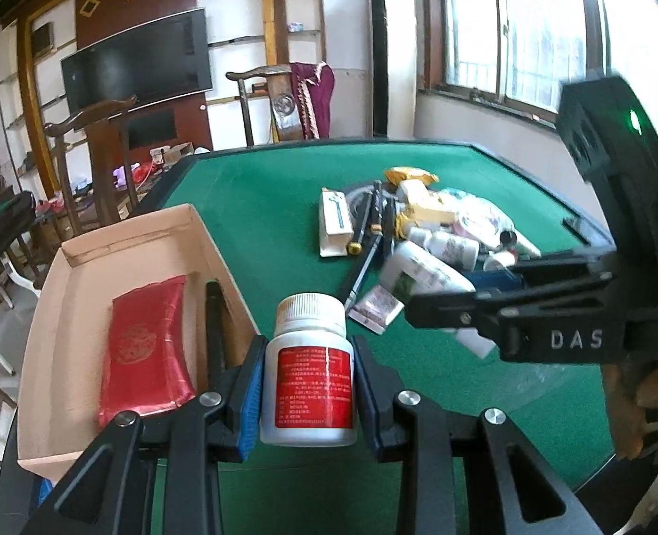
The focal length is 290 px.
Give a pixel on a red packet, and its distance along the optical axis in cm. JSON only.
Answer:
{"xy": [148, 351], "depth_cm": 17.2}

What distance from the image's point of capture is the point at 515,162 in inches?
49.25

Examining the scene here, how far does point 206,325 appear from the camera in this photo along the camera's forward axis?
8.43 inches

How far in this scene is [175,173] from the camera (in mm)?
595

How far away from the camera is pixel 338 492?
0.13m

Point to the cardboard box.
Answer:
(46, 323)

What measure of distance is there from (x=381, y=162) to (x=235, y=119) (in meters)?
1.86

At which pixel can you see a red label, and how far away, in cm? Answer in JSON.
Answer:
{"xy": [309, 377], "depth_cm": 8.6}

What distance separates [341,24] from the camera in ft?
5.38

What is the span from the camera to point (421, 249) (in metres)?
0.16

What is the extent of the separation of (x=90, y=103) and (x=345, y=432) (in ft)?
8.52

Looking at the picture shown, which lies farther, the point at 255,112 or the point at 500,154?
the point at 255,112

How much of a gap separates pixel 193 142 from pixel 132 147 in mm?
541

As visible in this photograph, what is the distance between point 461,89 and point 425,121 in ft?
1.39

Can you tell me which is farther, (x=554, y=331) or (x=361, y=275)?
(x=361, y=275)

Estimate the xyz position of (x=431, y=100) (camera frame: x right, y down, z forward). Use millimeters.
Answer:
(784, -1237, 1803)

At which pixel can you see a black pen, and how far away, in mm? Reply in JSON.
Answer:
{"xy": [215, 323], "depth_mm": 216}

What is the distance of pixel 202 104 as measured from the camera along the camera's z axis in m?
1.81

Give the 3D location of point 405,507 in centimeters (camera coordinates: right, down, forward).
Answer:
(1.7, 5.0, 4.4)

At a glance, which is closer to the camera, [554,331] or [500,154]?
[554,331]

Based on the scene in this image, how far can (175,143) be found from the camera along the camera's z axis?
1.92 meters
